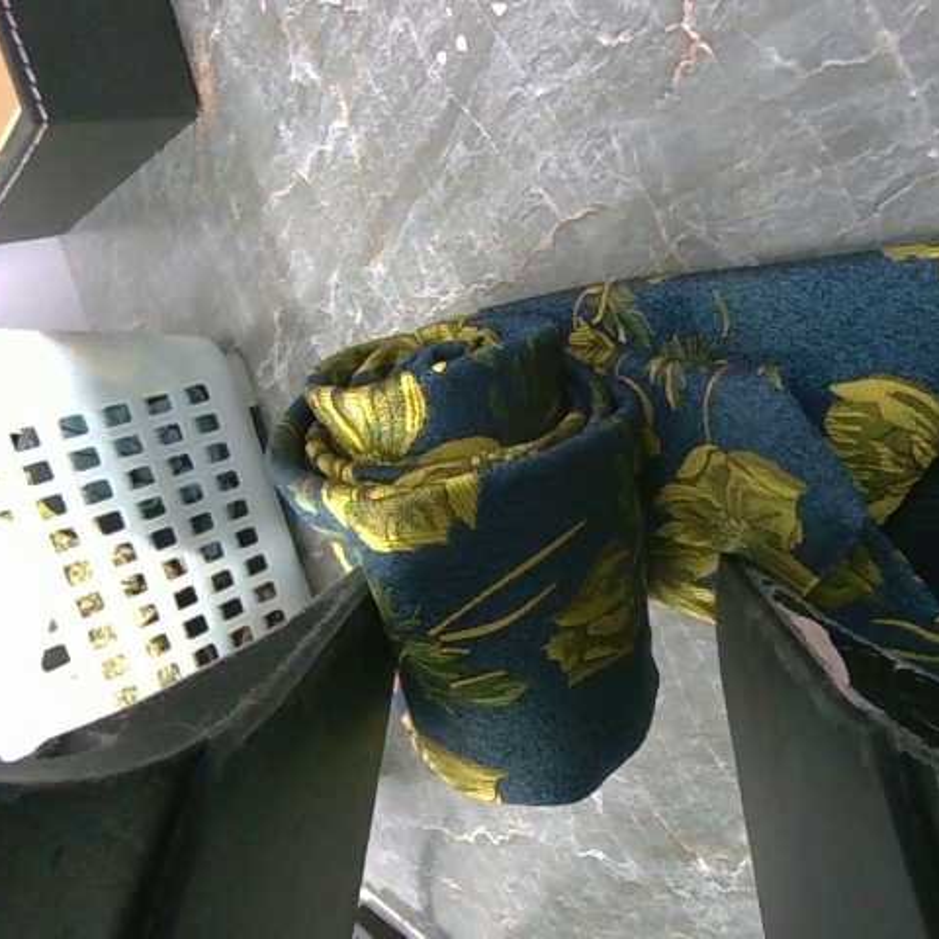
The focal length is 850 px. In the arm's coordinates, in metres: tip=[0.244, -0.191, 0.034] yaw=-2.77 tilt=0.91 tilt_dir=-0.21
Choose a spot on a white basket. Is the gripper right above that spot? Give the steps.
White basket: at (69, 435)
Where the gripper would land: (655, 528)
Gap right in the picture: about -0.177 m
Gap up in the picture: about -0.015 m (measured parallel to the ground, though from here the point appears above the landing spot)
Picture right, in the arm's axes = (cos(yaw), sin(yaw)) = (cos(-2.77), sin(-2.77)) = (-0.932, -0.363)
Picture up, in the arm's axes = (-sin(yaw), cos(yaw)) = (0.363, -0.932)
Move = gap right * picture right + gap up * picture up = -0.177 * (-0.932, -0.363) + (-0.015) * (0.363, -0.932) = (0.160, 0.078) m
New position = tip + move = (0.244, -0.191) + (0.160, 0.078) = (0.404, -0.113) m
Distance to move = sqrt(0.160^2 + 0.078^2) = 0.178 m
Lined up (within 0.02 m)? 0.178 >= 0.02, so no
